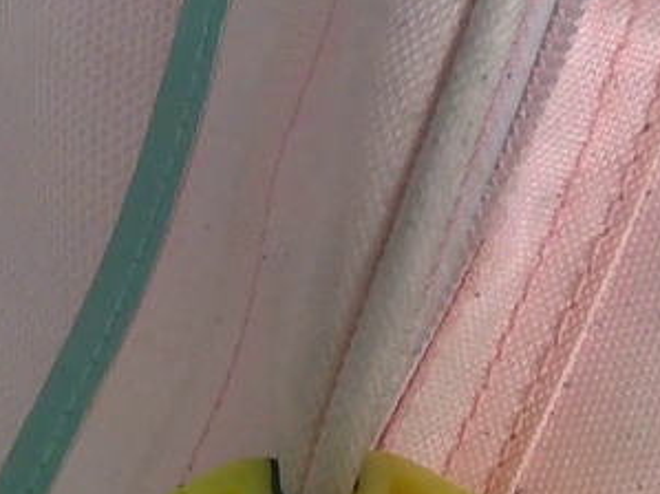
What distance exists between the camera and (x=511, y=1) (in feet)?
0.255

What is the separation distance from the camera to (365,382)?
3.12 inches

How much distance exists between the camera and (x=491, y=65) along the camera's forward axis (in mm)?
78

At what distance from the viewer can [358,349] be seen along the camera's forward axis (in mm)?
79

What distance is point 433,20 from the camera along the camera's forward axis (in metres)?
0.079

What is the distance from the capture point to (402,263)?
3.10 inches
